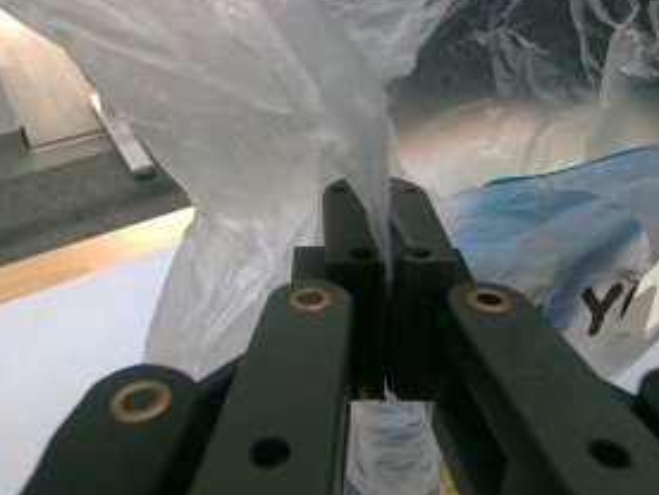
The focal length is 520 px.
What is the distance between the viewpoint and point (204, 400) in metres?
0.065

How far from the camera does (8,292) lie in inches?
17.95

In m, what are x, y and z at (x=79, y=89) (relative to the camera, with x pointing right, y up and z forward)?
(-0.921, 0.583, 1.896)

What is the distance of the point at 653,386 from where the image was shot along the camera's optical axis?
0.061 meters

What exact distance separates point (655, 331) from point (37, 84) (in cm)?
208.5

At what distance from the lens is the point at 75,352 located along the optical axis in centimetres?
40.0

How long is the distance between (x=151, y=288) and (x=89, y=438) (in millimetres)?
418

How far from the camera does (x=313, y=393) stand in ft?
0.200

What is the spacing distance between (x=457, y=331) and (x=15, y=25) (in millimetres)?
2727

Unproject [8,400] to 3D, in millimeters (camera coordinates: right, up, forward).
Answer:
(-227, -108, 369)

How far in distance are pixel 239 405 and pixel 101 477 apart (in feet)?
0.050

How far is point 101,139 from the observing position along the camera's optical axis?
1.704 m

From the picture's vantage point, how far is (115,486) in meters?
0.052

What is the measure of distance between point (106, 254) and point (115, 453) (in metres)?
0.476

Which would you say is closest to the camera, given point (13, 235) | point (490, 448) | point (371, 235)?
point (490, 448)

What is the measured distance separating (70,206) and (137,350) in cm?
122.0

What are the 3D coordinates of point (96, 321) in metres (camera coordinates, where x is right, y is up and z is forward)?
(-0.189, -0.060, 0.422)

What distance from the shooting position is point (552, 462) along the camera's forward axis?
5.0cm

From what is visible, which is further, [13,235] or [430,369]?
[13,235]

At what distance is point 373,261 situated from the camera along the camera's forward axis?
0.086 meters

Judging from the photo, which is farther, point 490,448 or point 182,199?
point 182,199

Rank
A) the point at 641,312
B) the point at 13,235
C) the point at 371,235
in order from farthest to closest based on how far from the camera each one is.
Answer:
the point at 13,235
the point at 641,312
the point at 371,235

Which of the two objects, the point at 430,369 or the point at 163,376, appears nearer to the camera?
the point at 163,376
